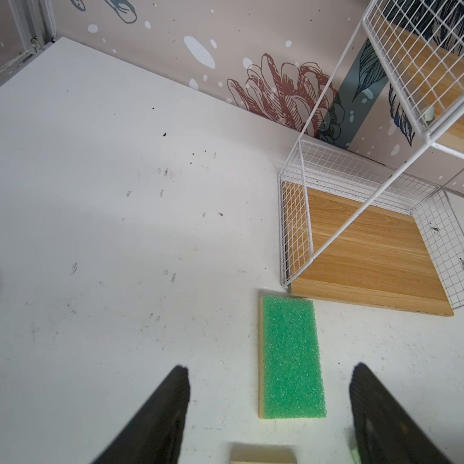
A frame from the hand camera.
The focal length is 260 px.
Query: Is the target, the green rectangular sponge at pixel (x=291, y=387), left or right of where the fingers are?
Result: Right.
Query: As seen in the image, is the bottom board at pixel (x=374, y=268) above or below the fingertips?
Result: Above.
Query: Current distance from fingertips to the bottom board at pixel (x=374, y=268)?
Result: Roughly 360 mm.
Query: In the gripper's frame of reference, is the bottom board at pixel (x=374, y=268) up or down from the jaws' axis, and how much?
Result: Down 152 mm.
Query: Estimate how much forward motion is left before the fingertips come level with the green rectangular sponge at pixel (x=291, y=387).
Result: Roughly 111 mm.
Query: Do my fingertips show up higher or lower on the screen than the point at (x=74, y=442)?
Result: Higher.
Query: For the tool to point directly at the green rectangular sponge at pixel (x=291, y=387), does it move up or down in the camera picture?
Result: Down.
